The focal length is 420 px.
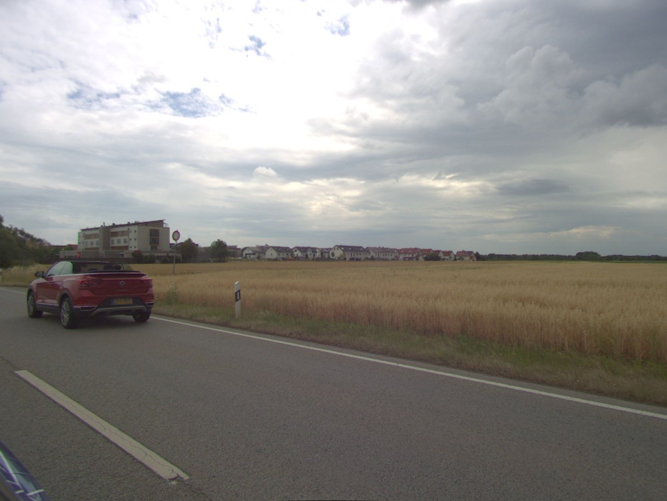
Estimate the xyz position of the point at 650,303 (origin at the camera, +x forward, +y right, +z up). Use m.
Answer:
(7.97, 6.04, -0.98)

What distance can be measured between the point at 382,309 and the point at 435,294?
1616mm

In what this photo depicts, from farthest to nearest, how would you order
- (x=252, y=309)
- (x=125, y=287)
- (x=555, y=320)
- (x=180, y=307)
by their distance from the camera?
(x=252, y=309), (x=180, y=307), (x=125, y=287), (x=555, y=320)

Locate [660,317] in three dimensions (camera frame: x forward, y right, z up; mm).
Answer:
(7058, 5513, -1091)

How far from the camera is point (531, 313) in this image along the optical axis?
7.26 meters

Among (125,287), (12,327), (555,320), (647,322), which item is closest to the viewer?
(647,322)

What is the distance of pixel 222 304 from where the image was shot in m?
12.8

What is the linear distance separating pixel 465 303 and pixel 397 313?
4.92 feet

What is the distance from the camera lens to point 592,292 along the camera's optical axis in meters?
9.81

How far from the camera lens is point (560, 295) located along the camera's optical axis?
877cm

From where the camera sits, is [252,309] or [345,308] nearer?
[345,308]

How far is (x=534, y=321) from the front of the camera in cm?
692

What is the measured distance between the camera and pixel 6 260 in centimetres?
3778

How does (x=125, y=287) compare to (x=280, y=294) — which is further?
(x=280, y=294)

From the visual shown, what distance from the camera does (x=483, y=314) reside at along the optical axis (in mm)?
7535

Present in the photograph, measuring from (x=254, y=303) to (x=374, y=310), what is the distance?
13.2 feet

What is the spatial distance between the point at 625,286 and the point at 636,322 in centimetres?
571

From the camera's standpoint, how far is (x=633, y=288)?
35.1ft

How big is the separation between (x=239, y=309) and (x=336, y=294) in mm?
2777

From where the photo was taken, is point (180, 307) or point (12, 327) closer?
point (180, 307)

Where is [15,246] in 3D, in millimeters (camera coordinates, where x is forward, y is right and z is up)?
(34583, -26598, 350)

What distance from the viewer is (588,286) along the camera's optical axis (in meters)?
11.5

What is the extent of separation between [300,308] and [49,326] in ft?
18.8
